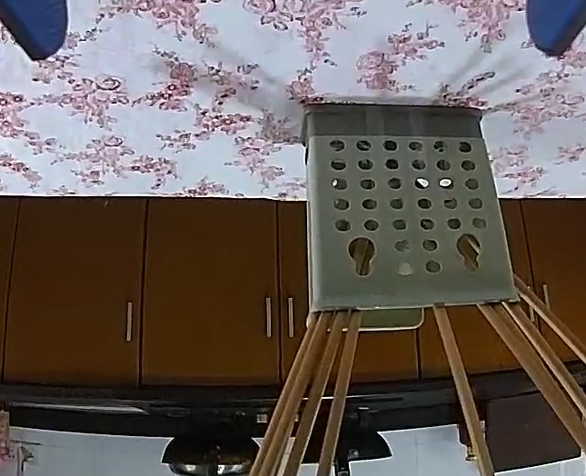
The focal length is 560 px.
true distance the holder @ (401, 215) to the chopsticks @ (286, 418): 146 millimetres
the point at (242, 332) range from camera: 1487 millimetres
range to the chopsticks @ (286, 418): 287 millimetres
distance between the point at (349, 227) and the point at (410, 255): 42 millimetres
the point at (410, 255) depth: 340 millimetres
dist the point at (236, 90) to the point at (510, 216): 1460 millimetres
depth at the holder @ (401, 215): 351 millimetres
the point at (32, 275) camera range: 1502 millimetres
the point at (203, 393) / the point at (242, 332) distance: 196 millimetres
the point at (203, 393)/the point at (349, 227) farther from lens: the point at (203, 393)
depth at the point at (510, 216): 1634 millimetres
